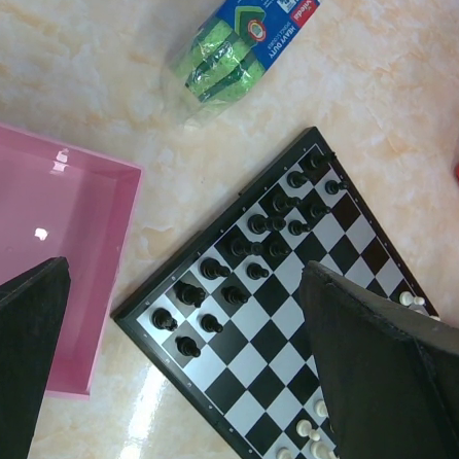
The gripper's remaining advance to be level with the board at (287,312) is 0.11 m.
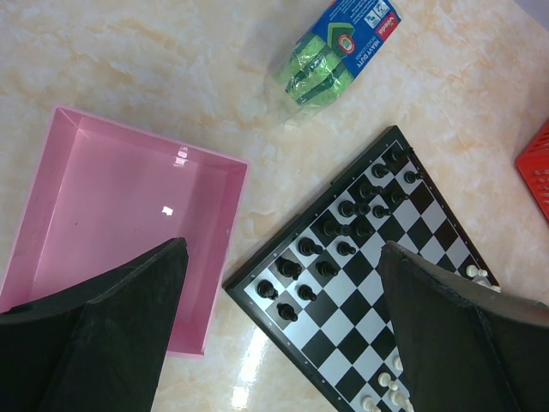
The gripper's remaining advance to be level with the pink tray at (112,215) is 0.11 m.
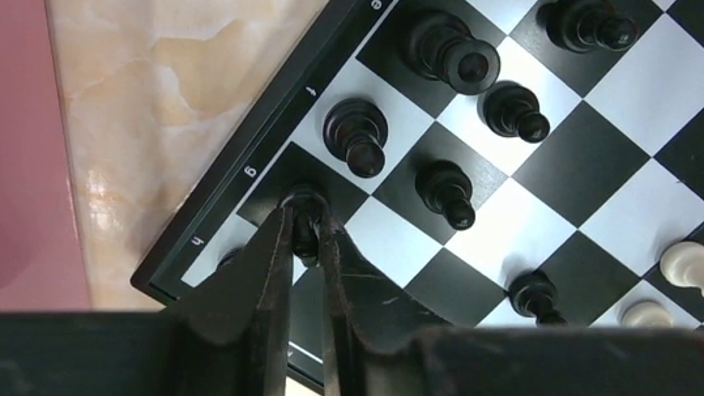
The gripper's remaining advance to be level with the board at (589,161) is 0.02 m.
